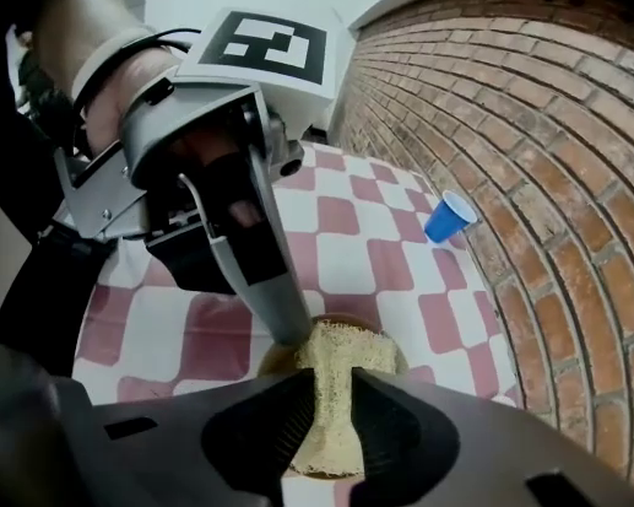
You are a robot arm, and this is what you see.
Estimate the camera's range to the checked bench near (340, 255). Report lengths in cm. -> 24.4 centimeters
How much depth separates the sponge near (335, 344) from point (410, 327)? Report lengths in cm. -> 8.4 centimeters
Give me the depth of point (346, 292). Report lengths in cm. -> 21.2 centimeters
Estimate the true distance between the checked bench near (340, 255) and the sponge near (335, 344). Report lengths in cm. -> 14.2 centimeters
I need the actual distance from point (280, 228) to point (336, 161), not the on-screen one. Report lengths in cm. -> 39.3 centimeters
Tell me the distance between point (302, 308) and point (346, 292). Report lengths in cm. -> 12.2 centimeters
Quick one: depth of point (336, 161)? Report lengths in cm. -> 41.5 centimeters
